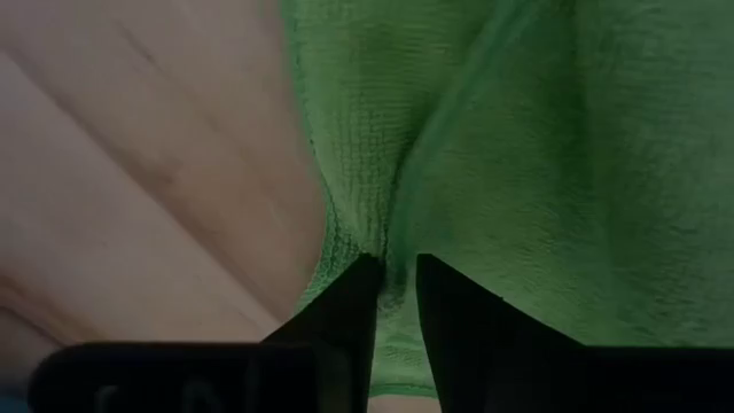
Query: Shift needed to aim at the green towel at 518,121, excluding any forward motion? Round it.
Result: Translate 1in to the right and 2in up.
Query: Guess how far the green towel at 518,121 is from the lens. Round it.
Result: 4in or so.
